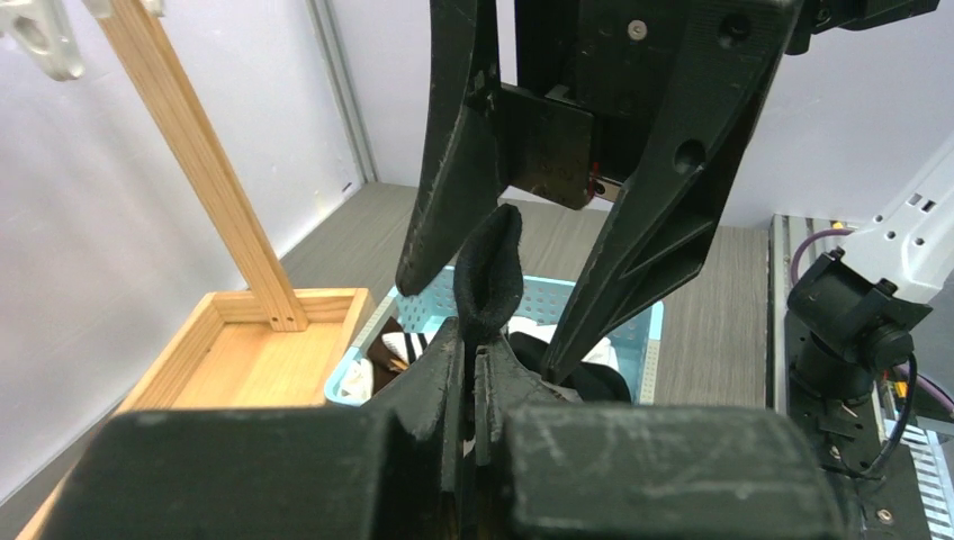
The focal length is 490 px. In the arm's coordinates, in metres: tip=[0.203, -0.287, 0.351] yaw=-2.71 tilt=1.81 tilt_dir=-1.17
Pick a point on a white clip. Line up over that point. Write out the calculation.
White clip: at (54, 44)
Going straight down, the gripper lands at: (468, 331)
Error right in the picture: about -0.147 m
Error up in the picture: about 0.089 m
Picture right, in the arm's axes = (cos(yaw), sin(yaw)) = (cos(-2.71), sin(-2.71)) = (-0.908, -0.418)
Picture up, in the arm's axes = (-sin(yaw), cos(yaw)) = (0.418, -0.908)
Move = error right * picture right + error up * picture up = -0.147 * (-0.908, -0.418) + 0.089 * (0.418, -0.908) = (0.171, -0.019) m
New position = tip + move = (0.203, -0.287) + (0.171, -0.019) = (0.374, -0.306) m
Length of the move = sqrt(0.171^2 + (-0.019)^2) = 0.172 m
Lined up to begin with (within 0.02 m)? 0.172 >= 0.02, so no
